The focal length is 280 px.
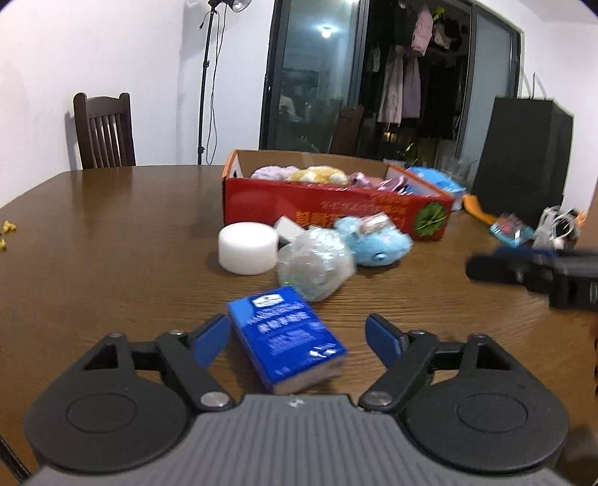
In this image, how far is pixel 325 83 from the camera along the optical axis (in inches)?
69.25

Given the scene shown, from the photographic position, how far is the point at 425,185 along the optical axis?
1.392 feet

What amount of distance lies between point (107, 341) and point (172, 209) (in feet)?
1.109

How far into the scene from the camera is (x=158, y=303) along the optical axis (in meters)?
0.209

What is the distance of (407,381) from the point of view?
6.8cm

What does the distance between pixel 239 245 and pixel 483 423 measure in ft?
0.764

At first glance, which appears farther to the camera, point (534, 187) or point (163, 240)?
point (534, 187)

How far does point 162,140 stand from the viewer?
143.5 cm

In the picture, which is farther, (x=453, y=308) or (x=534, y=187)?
(x=534, y=187)

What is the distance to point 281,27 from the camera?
145.4cm

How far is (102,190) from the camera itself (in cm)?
44.3

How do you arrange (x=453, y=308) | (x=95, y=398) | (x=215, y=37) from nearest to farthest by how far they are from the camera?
(x=95, y=398) → (x=453, y=308) → (x=215, y=37)

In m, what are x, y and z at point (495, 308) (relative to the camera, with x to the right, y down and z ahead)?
(0.216, 0.064, 0.245)

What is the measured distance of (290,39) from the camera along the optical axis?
60.63 inches

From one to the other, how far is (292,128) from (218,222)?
1.766 metres

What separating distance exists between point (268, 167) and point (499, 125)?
59.8cm

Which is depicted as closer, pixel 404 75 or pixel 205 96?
pixel 205 96

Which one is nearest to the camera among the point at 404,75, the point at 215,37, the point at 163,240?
the point at 163,240

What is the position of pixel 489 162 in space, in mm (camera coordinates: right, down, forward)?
(499, -229, 577)

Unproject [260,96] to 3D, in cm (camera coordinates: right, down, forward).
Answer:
(-24.9, -101.2, 163.6)

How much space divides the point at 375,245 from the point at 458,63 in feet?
11.710

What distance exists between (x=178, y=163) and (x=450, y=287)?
1.903m

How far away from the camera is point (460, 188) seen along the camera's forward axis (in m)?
0.526
